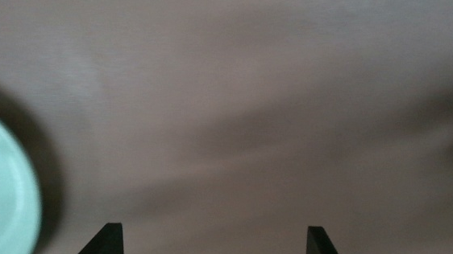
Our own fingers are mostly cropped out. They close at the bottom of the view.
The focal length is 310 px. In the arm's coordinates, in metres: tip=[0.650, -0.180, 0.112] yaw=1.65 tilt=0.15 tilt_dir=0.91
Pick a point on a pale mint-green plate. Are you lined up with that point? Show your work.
Pale mint-green plate: pixel (8, 202)
Going straight down, the gripper lands at: (209, 171)
Offset right in the picture ~ -0.164 m
Offset up in the picture ~ -0.014 m
Picture right, in the arm's axes = (cos(yaw), sin(yaw)) = (cos(1.65), sin(1.65)) = (-0.079, 0.997)
Picture up, in the arm's axes = (-sin(yaw), cos(yaw)) = (-0.997, -0.079)
Move = offset right * picture right + offset up * picture up = -0.164 * (-0.079, 0.997) + (-0.014) * (-0.997, -0.079) = (0.027, -0.162) m
Target = tip + move = (0.650, -0.180) + (0.027, -0.162) = (0.677, -0.342) m
Length of the move = sqrt(0.027**2 + (-0.162)**2) = 0.164 m
Lined up (within 0.02 m)? 0.164 >= 0.02, so no
